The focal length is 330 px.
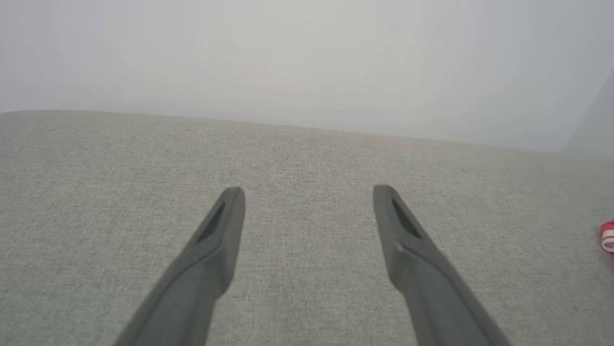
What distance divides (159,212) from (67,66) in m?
0.43

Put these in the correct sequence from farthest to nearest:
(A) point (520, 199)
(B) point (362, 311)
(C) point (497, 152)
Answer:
(C) point (497, 152) > (A) point (520, 199) > (B) point (362, 311)

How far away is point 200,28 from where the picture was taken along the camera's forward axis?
0.50 metres

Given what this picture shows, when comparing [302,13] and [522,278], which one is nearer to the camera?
[522,278]

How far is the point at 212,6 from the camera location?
48.2 centimetres

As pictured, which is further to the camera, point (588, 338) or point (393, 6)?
point (393, 6)

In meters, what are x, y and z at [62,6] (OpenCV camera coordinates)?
(-0.368, -0.249, 0.461)

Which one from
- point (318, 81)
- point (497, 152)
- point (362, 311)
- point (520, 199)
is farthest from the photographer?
point (318, 81)

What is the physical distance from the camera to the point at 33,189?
10.49 inches

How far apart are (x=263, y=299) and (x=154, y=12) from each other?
47.0 cm

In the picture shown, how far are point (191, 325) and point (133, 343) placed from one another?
0.01 meters

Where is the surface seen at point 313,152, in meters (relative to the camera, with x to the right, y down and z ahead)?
(0.007, -0.023, 0.357)

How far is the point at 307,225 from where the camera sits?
0.854 feet

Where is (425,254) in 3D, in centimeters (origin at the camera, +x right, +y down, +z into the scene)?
(2.8, 1.9, 7.7)

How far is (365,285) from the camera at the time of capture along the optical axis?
0.724 feet

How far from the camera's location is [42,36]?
48.1 centimetres

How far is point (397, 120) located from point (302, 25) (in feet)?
0.85

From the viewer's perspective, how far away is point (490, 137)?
0.67 meters

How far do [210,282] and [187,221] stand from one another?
0.18 metres

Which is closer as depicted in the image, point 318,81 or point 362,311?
point 362,311

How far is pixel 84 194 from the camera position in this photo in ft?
0.87

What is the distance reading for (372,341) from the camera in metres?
0.19

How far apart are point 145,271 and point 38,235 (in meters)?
0.09
